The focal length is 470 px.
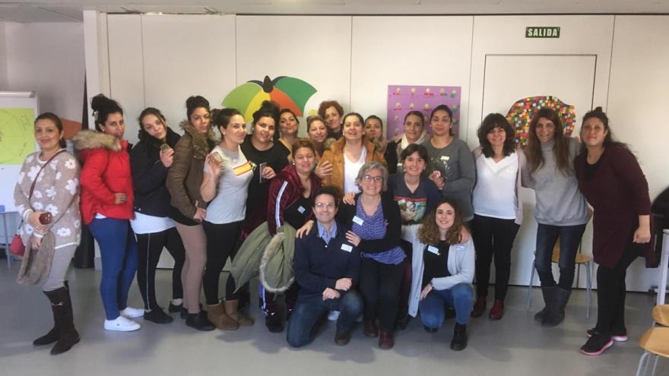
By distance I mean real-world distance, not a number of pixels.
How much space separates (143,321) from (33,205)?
3.66 feet

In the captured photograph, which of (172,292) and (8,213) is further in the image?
(8,213)

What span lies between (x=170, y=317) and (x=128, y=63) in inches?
99.2

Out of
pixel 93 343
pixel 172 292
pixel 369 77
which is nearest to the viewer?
pixel 93 343

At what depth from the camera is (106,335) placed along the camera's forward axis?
10.4 ft

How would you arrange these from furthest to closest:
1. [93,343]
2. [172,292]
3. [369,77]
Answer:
[369,77] → [172,292] → [93,343]

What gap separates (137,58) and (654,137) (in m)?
4.76

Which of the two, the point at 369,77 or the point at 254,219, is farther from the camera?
the point at 369,77

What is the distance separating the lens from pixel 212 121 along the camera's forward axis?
3523 millimetres

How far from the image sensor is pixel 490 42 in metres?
4.16

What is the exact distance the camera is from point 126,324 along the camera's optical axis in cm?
321

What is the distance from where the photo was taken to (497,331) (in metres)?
3.31

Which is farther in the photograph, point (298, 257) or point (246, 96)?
point (246, 96)

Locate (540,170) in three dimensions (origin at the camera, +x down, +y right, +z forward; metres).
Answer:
(-0.12, 1.44, 3.28)

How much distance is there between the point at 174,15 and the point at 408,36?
7.20ft

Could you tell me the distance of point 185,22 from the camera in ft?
14.4

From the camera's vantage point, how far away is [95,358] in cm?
285

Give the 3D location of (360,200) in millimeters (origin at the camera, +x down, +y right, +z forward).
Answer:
(87, 177, 3152)

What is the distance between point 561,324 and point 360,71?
268 cm

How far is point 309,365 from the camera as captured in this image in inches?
110

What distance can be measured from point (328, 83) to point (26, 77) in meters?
3.34

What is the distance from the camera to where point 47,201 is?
110 inches

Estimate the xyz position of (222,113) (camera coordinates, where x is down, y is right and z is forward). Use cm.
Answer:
(-49, -74, 309)
